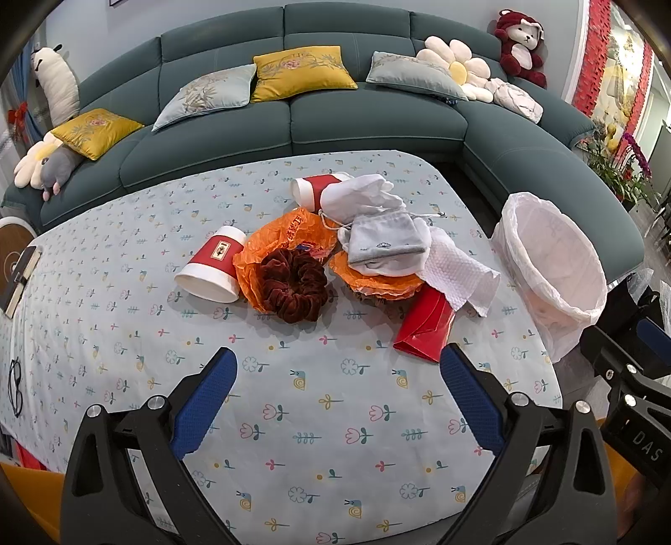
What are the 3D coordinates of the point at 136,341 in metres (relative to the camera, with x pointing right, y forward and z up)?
(-0.248, 0.242, -0.084)

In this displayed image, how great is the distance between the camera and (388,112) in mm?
791

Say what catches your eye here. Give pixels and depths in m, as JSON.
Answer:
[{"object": "white embossed paper towel", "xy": [457, 272], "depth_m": 0.238}, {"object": "worktop", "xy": [126, 251], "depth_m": 0.329}, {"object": "white glove", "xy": [365, 201], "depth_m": 0.310}, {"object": "grey drawstring pouch", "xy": [386, 243], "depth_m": 0.267}, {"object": "flat red packet", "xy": [426, 327], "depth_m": 0.240}, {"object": "teal sofa", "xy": [336, 117], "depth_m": 0.775}]

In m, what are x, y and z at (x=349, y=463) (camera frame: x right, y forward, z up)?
(0.012, 0.183, -0.167)

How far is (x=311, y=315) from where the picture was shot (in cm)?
25.8

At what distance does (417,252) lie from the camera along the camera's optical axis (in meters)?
0.244

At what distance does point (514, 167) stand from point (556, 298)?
0.625m

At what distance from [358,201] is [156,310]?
11.52 inches

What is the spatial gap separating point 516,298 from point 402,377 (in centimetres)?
19.0

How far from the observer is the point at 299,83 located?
32.05 inches

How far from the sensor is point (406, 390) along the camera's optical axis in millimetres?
223

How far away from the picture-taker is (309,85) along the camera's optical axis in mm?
823

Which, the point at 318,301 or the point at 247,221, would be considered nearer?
the point at 318,301

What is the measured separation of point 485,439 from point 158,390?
0.959ft

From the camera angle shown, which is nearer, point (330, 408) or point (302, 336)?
point (330, 408)

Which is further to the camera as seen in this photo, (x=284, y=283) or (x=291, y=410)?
(x=284, y=283)

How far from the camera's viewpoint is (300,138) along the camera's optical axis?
2.585 ft

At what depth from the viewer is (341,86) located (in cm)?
83.8
